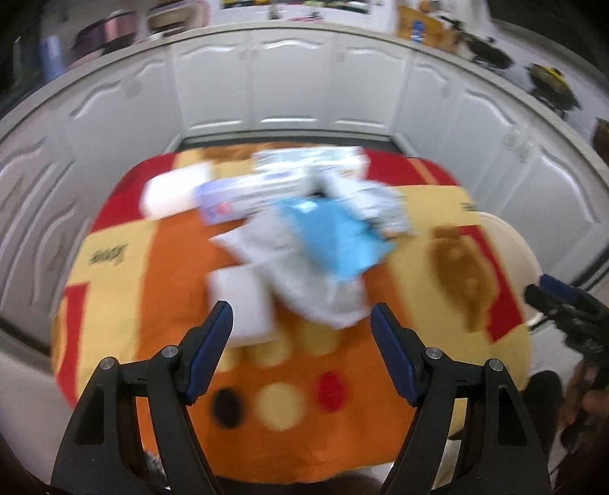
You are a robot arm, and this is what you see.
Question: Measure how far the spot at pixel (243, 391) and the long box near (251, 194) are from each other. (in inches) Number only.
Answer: 7.0

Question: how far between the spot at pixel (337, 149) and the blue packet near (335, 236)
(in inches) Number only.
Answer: 5.8

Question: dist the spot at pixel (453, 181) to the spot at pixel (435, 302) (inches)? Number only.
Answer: 10.1

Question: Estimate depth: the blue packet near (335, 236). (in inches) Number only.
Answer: 5.9

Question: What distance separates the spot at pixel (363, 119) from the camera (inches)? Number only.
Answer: 51.6

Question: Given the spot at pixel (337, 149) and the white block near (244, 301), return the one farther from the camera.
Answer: spot at pixel (337, 149)

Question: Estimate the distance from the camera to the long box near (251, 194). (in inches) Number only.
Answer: 8.8

